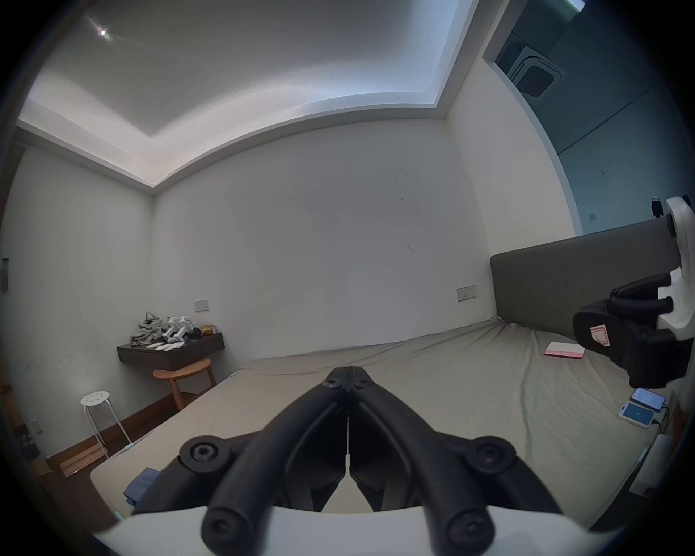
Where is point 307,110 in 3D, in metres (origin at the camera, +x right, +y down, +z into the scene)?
(-0.358, -1.488, 1.393)

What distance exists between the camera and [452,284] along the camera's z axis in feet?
4.669

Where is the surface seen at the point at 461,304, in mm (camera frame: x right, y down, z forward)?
(868, 197, 1414)

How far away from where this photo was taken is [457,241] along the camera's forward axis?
4.687 ft

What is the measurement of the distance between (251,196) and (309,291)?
95.3cm

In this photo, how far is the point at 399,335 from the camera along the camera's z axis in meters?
1.434

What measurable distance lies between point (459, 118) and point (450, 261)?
127.1 centimetres

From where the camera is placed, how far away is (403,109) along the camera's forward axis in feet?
4.443

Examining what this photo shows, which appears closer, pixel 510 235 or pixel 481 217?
pixel 510 235

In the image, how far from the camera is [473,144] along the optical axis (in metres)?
1.219

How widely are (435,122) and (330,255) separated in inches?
63.76

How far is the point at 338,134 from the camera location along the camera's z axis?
1.495m

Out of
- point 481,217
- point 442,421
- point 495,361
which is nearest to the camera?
point 442,421

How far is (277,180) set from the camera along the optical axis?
4.960 feet

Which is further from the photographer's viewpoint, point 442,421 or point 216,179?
point 216,179

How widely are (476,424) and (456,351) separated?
615 mm

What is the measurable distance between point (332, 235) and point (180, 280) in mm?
1513

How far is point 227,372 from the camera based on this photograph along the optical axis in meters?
1.505

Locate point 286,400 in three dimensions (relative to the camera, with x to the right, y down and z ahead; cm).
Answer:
(-28.3, 56.3, 81.7)

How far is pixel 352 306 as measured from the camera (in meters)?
1.459

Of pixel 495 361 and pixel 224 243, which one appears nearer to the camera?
pixel 495 361

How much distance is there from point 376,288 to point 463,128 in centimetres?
156.3

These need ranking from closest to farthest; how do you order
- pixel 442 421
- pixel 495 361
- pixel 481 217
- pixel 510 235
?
pixel 442 421 → pixel 495 361 → pixel 510 235 → pixel 481 217
